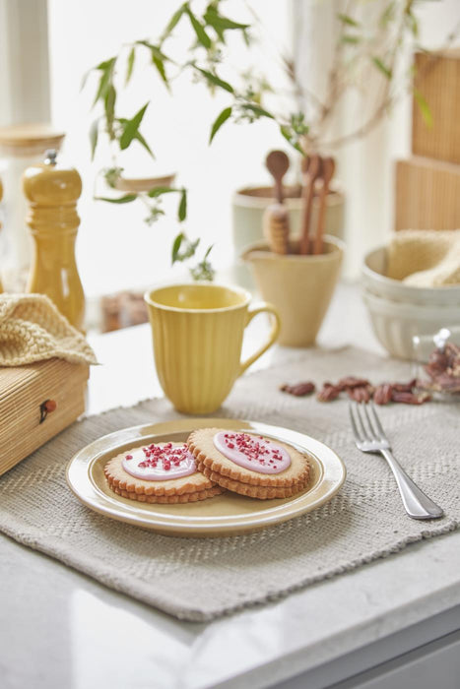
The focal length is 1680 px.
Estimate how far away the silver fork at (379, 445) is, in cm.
133.4
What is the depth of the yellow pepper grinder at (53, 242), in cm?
142.0
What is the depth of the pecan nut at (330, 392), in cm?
145.0
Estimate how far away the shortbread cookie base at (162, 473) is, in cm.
122.2
